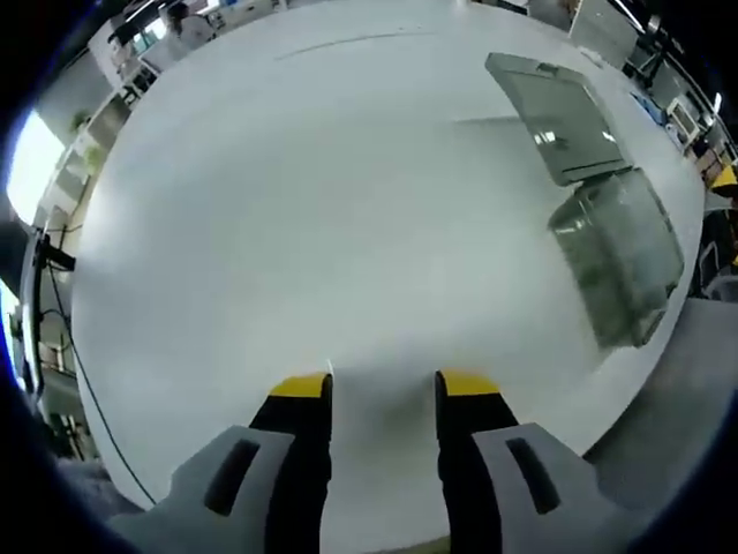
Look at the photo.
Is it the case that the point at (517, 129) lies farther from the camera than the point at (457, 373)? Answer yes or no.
yes

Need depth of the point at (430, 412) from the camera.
11.9 centimetres or so.

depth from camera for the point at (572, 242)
Roughly 13.5 centimetres.

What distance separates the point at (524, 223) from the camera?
15.3 centimetres.

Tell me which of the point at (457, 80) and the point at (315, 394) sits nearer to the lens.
Should be the point at (315, 394).

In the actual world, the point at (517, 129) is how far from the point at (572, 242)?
Straight line: 12.8 centimetres.

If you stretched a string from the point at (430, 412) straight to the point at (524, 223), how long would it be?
Just about 14.1 centimetres.

